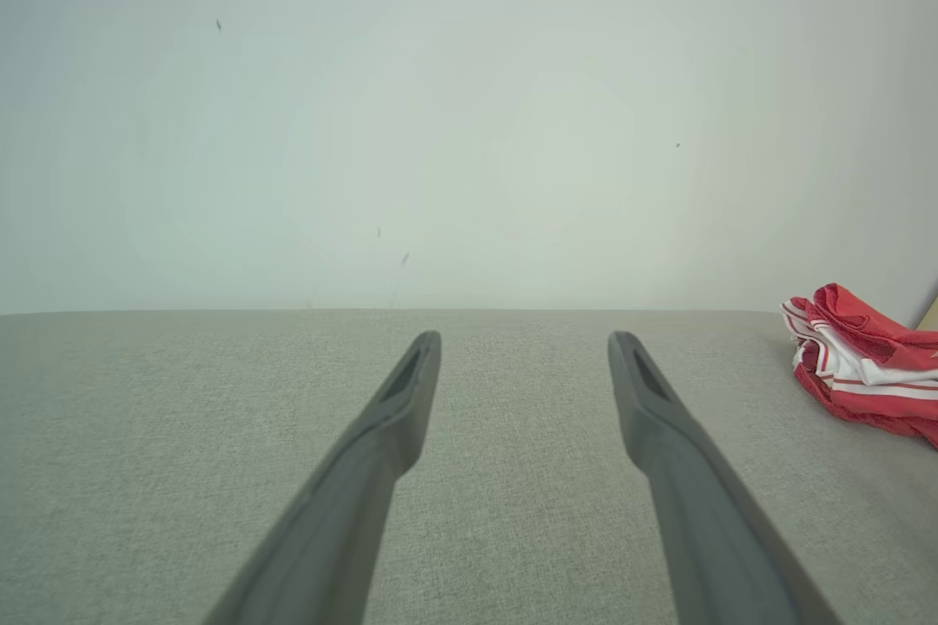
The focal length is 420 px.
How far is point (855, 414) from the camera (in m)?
0.375
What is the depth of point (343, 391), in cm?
29.9
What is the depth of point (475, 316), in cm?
42.8
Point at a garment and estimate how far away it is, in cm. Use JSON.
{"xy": [869, 370], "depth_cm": 34.4}
